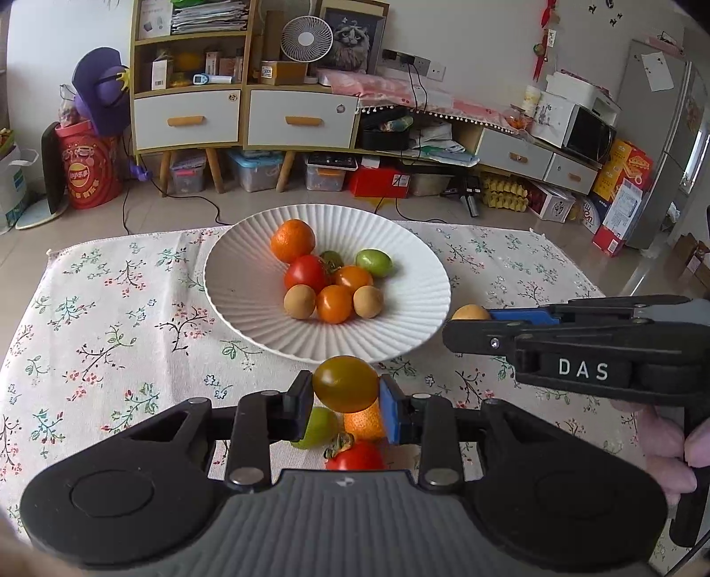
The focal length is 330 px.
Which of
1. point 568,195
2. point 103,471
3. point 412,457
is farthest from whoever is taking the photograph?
point 568,195

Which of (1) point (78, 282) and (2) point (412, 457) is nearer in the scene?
(2) point (412, 457)

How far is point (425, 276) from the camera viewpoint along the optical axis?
0.954ft

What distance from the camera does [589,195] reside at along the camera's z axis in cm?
154.0

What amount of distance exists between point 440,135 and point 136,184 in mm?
1218

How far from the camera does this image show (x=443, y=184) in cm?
130.0

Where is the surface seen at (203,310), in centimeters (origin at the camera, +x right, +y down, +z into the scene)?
(-12.3, 0.5, 26.9)

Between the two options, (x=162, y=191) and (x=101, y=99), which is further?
(x=162, y=191)

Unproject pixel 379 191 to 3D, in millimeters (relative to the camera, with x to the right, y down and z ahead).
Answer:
(131, -430, 1211)

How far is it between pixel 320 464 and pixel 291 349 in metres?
0.076

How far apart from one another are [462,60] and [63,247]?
172.4cm

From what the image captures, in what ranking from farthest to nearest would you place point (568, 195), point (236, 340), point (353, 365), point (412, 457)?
point (568, 195) > point (236, 340) > point (412, 457) > point (353, 365)

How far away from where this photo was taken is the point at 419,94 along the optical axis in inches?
39.24

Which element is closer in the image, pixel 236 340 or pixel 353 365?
pixel 353 365

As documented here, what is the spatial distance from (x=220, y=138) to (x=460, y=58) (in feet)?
3.561

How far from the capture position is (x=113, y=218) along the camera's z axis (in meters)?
0.889

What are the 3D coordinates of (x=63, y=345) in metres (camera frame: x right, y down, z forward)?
(-0.246, 0.037, 0.209)

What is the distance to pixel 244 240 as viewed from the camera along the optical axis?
294 mm

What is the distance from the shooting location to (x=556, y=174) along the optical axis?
132.3 cm

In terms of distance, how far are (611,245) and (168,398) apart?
2.022 meters

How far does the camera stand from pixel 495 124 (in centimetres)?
109.5

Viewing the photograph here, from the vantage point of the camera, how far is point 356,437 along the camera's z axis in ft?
0.619

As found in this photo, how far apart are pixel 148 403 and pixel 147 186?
1.168 metres
